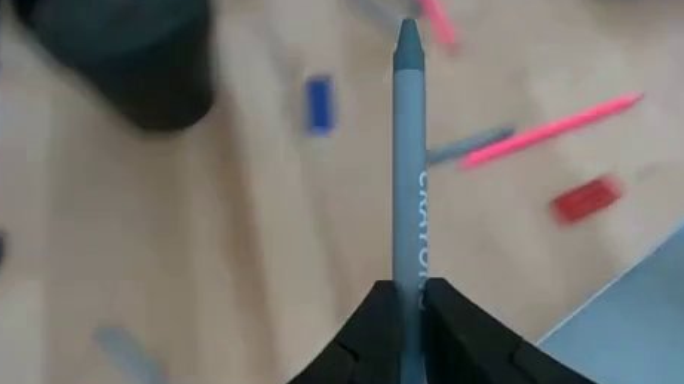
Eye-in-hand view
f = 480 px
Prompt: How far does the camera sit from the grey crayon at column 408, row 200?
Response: 0.104 m

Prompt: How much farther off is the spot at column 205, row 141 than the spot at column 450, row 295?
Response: 0.273 m

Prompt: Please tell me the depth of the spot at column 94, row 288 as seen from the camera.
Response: 0.309 m

